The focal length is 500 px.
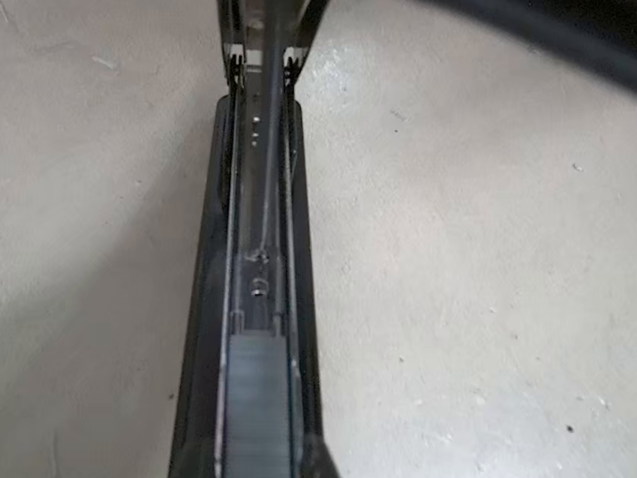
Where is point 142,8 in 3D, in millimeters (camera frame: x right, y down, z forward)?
(-71, -87, 187)

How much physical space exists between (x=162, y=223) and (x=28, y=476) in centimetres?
8.0

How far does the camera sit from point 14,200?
15.8 centimetres

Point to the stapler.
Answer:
(266, 183)

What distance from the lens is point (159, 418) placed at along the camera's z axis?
158 mm

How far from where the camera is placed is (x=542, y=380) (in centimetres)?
19.9

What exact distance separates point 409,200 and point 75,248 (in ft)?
0.405

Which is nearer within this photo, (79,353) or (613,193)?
(79,353)

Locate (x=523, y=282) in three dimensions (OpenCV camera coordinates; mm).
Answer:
(76, 14, 206)

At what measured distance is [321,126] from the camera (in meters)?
0.197

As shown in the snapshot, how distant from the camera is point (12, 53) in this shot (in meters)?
0.168

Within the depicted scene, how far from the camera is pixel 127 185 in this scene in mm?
170

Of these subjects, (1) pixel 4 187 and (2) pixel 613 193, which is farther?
(2) pixel 613 193

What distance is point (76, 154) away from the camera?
0.167m

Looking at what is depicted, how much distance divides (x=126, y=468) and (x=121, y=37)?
14.2 cm

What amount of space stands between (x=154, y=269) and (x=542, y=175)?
0.525 feet

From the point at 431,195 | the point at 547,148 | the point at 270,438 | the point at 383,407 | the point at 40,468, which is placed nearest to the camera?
the point at 270,438

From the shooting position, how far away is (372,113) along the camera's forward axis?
0.674ft
